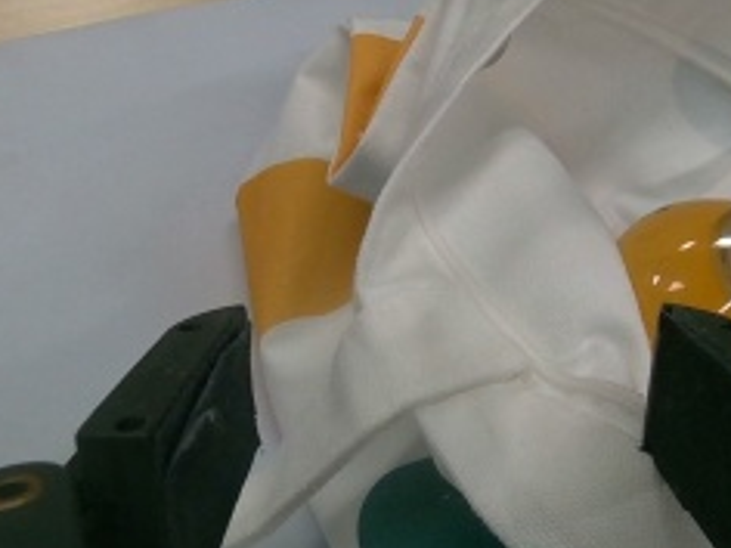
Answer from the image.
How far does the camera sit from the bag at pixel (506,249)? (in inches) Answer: About 5.0 inches
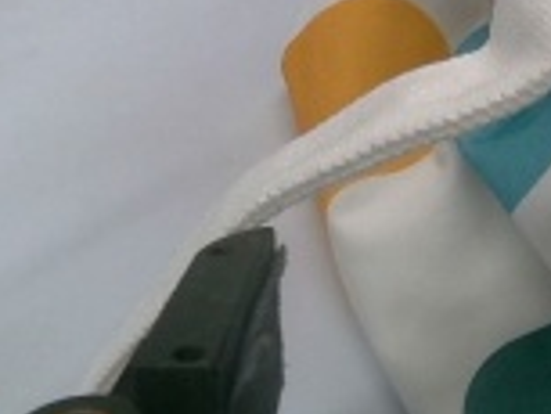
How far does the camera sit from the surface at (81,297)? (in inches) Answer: About 9.3 inches
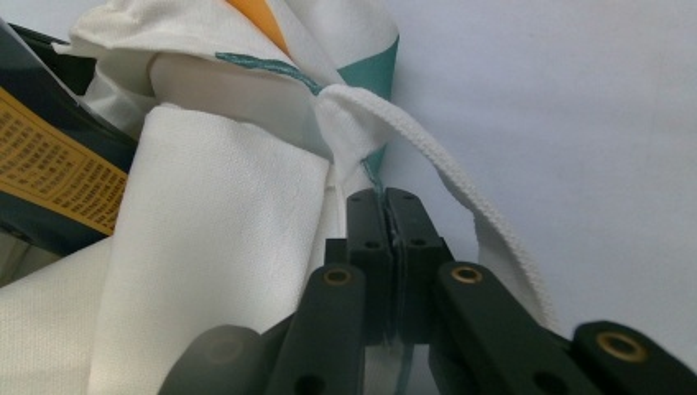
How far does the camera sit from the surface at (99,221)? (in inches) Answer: About 4.9 inches
